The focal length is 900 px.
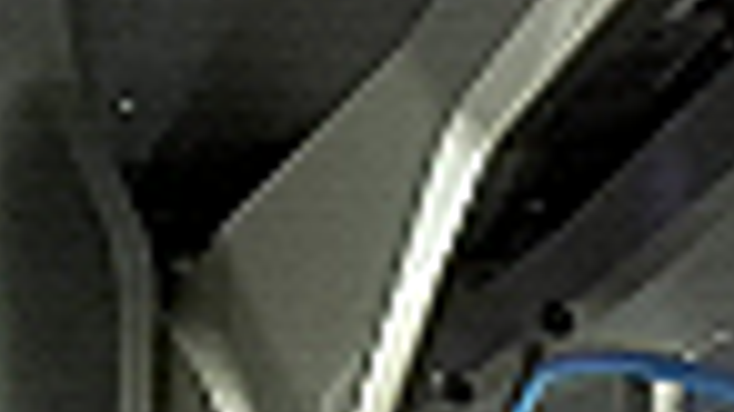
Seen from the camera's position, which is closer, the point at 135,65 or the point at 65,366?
the point at 65,366

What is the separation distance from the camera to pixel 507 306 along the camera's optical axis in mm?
191

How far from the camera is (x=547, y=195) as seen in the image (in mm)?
214

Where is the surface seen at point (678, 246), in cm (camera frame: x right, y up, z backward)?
(5.8, -0.8, -16.7)

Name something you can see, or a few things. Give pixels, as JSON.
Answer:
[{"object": "blue cable", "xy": [708, 386]}]

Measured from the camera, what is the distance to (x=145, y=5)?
29.9cm

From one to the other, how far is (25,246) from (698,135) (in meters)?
0.175

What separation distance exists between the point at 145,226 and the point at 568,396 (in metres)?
0.151

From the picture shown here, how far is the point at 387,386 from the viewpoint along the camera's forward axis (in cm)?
20.6

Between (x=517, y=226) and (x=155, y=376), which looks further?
(x=155, y=376)

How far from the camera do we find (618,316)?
19.0 cm

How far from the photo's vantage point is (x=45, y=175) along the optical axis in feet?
0.796

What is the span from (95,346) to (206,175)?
0.093 meters

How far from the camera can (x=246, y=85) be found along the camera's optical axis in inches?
12.81

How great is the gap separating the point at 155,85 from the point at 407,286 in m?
0.143

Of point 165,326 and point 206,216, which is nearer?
point 165,326

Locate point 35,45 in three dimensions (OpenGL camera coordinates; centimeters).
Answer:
(-9.1, 4.4, -25.2)

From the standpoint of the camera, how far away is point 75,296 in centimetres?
24.2
